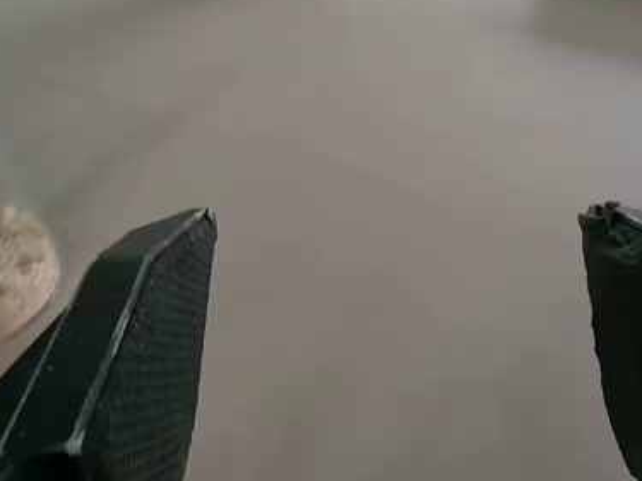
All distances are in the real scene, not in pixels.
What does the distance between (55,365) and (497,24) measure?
31.1 centimetres

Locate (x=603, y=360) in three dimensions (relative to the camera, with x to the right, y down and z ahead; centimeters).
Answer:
(3.9, 1.7, 9.5)

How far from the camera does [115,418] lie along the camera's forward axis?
0.064 meters

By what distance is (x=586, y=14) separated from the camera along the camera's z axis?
12.72 inches

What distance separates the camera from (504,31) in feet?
1.059

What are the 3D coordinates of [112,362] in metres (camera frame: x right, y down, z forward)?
(-0.019, 0.011, 0.064)

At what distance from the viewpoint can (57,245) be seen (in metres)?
0.252

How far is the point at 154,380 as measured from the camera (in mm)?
74

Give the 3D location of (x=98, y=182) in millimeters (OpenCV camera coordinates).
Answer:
(-91, -24, 276)

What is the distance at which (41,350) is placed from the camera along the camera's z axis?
0.066 meters

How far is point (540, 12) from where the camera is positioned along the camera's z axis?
333 mm

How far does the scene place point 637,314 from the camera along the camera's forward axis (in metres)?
0.081

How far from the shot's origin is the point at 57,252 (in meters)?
0.248

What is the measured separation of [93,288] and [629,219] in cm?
6.7
